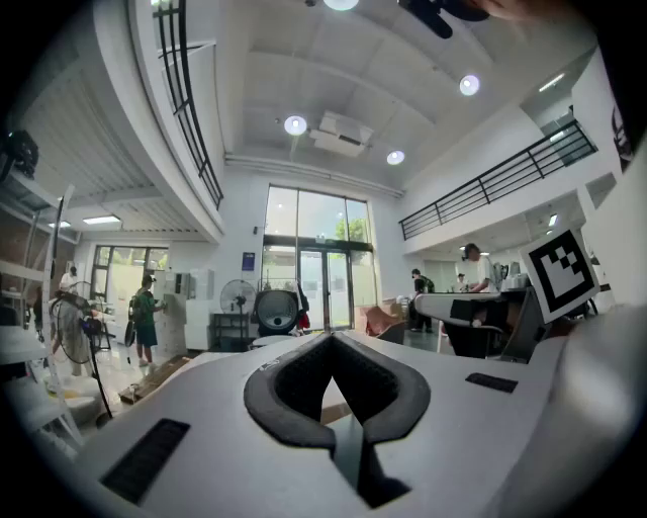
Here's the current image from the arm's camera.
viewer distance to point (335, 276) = 4.5 meters
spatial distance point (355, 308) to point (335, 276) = 1.1 meters
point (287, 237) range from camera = 4.2 meters
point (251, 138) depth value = 3.7 meters
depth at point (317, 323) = 4.0 meters
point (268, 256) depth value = 3.9 meters
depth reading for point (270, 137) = 3.8 meters
